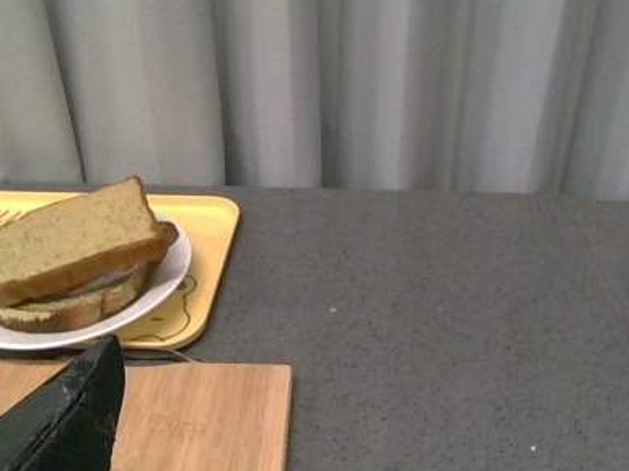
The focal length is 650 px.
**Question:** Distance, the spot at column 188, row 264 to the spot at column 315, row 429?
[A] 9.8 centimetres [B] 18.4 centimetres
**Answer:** B

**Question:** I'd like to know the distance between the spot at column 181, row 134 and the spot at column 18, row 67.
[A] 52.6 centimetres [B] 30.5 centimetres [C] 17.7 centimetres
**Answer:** C

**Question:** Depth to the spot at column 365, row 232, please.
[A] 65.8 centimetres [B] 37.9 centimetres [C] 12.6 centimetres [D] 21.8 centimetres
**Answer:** A

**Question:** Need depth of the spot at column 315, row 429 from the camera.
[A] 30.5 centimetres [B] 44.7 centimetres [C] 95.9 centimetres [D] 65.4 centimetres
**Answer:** B

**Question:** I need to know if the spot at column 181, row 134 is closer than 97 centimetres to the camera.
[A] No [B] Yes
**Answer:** B

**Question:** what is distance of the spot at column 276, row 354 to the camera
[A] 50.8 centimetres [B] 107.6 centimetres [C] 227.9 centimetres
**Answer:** A

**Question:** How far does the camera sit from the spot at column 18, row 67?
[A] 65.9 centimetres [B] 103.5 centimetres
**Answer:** A

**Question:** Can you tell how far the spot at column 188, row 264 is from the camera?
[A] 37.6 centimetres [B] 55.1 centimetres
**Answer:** B

